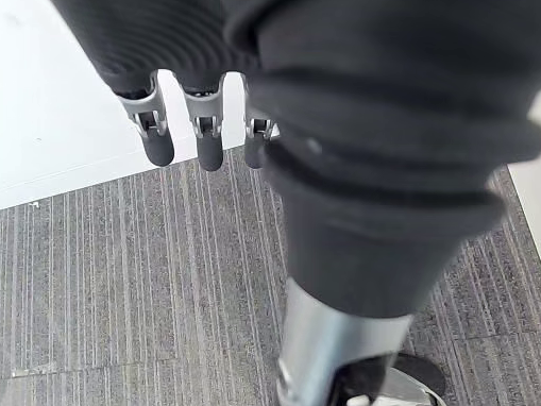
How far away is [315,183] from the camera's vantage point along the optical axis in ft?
0.206

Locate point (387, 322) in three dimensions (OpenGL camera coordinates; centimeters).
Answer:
(2.9, -3.0, -8.2)

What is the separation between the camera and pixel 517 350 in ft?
1.747

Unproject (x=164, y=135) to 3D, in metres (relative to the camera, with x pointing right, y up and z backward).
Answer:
(-0.063, 0.040, -0.190)

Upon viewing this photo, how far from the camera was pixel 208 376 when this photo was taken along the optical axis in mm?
616

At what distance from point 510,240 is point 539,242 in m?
0.064

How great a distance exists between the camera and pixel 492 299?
1.810 feet

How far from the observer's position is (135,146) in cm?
64.2

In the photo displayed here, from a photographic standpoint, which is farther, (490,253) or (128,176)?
(128,176)

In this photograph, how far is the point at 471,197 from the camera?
6.3 cm

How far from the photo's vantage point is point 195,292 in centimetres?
64.9

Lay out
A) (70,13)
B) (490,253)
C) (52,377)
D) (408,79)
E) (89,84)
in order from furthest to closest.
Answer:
(52,377) → (490,253) → (89,84) → (70,13) → (408,79)

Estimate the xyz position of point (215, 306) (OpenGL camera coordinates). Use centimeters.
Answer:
(-10.8, -20.4, -63.5)

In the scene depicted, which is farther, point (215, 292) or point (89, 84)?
point (215, 292)

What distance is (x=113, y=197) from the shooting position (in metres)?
0.729

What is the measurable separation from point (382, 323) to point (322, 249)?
0.028 m

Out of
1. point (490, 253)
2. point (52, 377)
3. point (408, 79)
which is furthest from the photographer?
point (52, 377)

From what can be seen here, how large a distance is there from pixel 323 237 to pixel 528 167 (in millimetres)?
529

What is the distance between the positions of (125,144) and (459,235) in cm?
66.9

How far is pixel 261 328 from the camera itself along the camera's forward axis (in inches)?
23.96

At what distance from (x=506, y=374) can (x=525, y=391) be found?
0.034 m

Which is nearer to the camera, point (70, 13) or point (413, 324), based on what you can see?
point (70, 13)

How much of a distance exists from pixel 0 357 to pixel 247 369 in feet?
1.910
